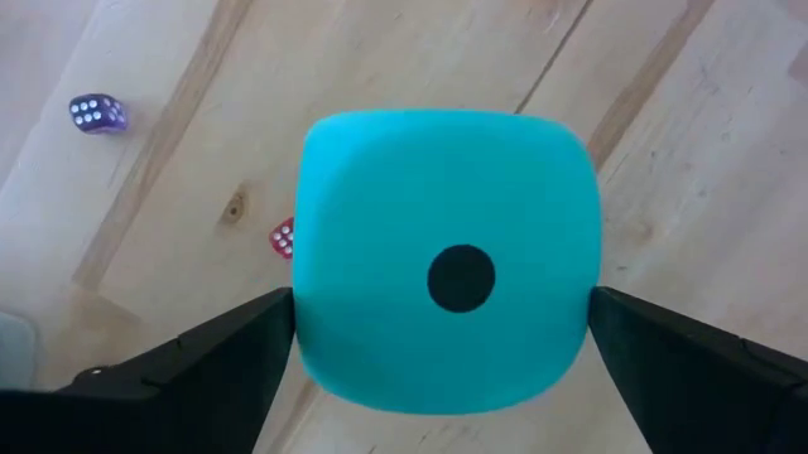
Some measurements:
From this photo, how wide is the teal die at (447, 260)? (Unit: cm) 7.8 cm
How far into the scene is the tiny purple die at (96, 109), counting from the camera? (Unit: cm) 16.1 cm
